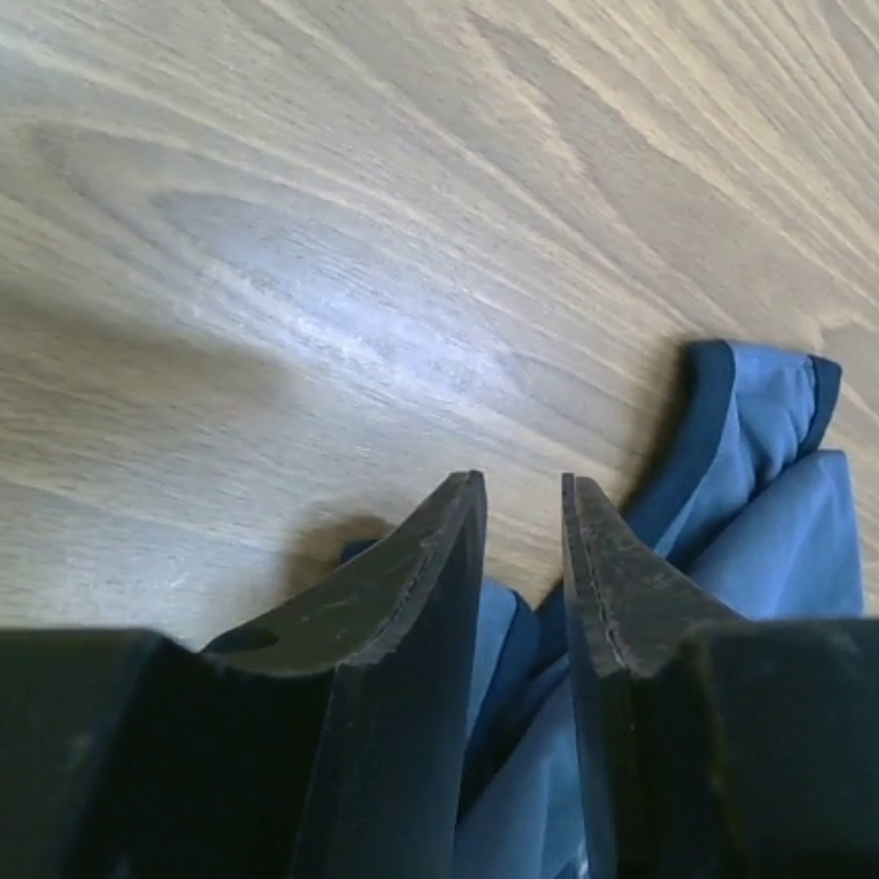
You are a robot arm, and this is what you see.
Question: Is the blue cloth at column 770, row 518 less than 30 centimeters from where the fingers end? Format: JSON
Answer: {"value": true}

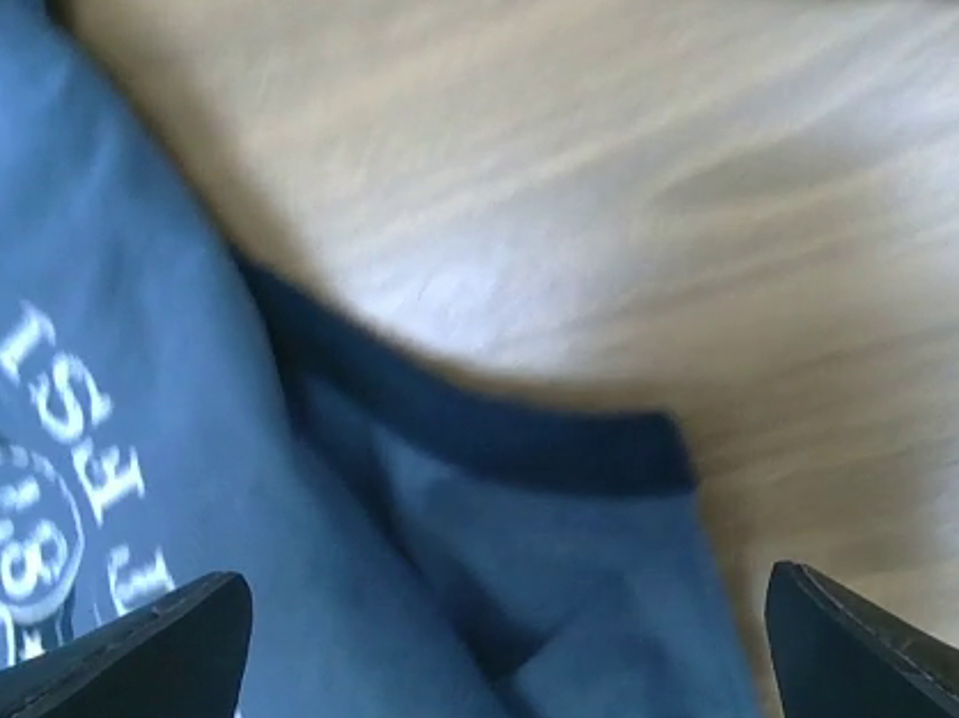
Question: Is the dark-trimmed strap at column 579, row 583 less than 6 centimeters from where the fingers end? Format: JSON
Answer: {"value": true}

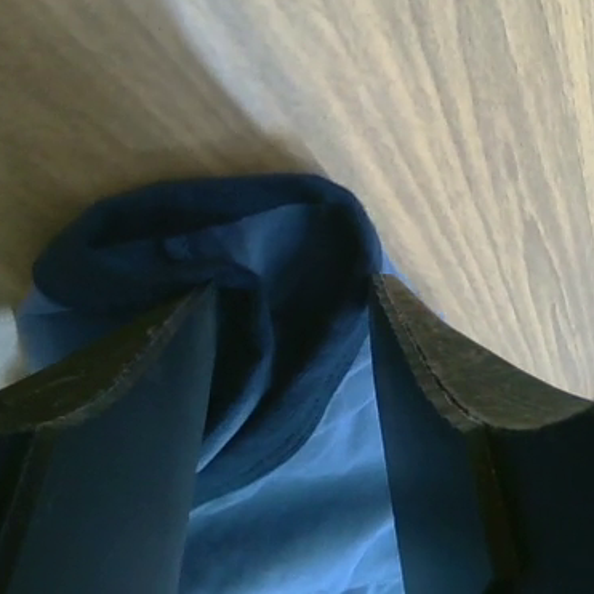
Question: Is the bunched dark-trimmed strap at column 202, row 242 less than 5 centimeters from where the fingers end? Format: JSON
Answer: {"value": true}

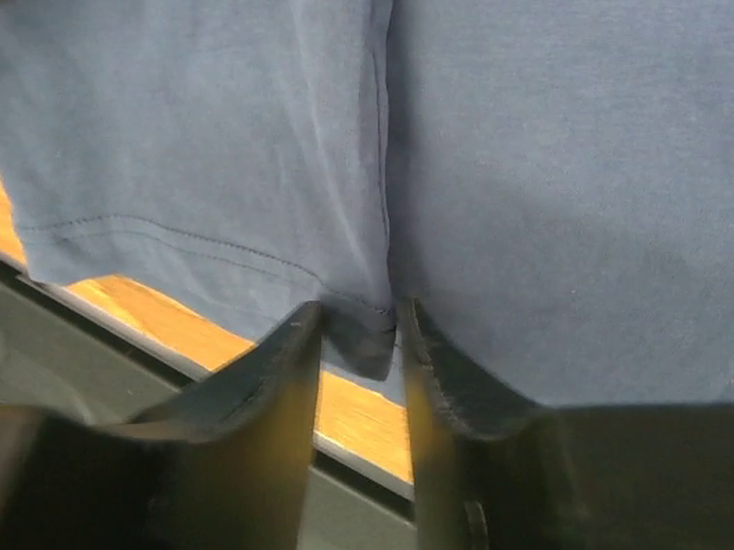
Question: Is the dark rail at column 17, row 363 less than 13 centimeters from where the fingers end? Format: JSON
Answer: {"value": false}

